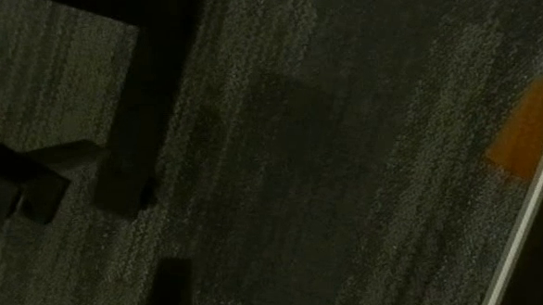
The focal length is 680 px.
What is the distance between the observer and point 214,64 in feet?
3.324

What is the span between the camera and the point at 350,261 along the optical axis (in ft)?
3.412

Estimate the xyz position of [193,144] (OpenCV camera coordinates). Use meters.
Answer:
(-0.120, -0.012, 1.031)

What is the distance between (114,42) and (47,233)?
12.63 inches

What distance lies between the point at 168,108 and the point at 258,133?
0.478 ft

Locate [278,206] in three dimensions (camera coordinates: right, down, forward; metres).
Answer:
(0.010, 0.083, 1.036)

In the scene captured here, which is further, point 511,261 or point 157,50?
point 157,50

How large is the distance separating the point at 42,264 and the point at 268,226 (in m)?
0.371

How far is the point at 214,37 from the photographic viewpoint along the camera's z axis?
3.305 ft

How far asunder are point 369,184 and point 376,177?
0.016m

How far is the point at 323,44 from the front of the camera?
3.274 ft

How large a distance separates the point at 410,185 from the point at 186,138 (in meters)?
0.342

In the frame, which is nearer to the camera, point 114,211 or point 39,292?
point 114,211

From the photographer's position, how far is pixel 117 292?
1073 millimetres

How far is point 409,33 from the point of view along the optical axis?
98.7 centimetres

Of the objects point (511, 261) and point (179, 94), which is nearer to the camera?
point (511, 261)

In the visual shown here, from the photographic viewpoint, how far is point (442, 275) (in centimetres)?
102.9

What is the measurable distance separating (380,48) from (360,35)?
0.110 ft

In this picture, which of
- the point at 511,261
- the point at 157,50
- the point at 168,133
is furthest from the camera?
the point at 168,133

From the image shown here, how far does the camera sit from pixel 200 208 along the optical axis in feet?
3.428

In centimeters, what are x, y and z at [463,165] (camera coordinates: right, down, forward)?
(28.0, 2.0, 100.4)

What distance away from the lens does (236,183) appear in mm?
1036

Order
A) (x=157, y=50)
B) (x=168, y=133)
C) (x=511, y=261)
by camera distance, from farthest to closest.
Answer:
(x=168, y=133) > (x=157, y=50) > (x=511, y=261)
